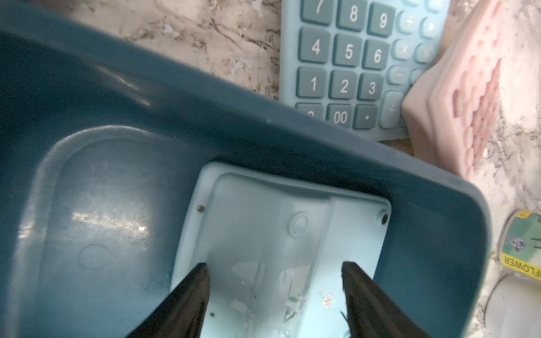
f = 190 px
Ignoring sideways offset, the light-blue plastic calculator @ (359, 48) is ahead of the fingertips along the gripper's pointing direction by 6.3 centimeters.
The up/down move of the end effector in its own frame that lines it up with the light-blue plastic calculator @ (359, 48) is 9.6 centimeters up.
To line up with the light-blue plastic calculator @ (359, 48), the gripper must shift right.
